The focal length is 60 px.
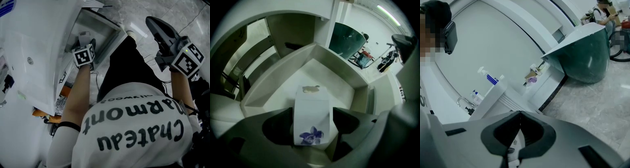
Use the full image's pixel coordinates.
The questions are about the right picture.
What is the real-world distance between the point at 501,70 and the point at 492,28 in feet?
2.375

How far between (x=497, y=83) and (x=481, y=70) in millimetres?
375

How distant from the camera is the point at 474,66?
2.379ft

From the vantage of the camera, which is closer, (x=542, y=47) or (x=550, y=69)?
(x=550, y=69)

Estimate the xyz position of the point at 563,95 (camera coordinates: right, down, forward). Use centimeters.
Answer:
(57.8, 16.5, 84.1)

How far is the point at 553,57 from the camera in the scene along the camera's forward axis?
422mm

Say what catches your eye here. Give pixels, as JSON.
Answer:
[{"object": "seated person", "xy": [602, 6]}, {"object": "grey marble floor", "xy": [621, 94]}, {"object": "green bathtub", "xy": [584, 61]}]

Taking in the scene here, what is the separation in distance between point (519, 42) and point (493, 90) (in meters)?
0.939

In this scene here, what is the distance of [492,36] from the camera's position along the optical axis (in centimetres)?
72.6

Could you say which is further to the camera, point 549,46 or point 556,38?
point 556,38

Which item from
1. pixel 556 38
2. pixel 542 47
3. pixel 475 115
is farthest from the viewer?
pixel 556 38

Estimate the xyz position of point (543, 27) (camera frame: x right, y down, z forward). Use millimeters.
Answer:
(301, -877, 734)

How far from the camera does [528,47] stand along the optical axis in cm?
92.8

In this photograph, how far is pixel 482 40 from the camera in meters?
0.687

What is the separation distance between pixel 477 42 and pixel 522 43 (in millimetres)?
712

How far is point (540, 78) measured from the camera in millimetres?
838

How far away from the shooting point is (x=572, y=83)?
850mm

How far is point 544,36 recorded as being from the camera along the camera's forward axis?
0.768 metres
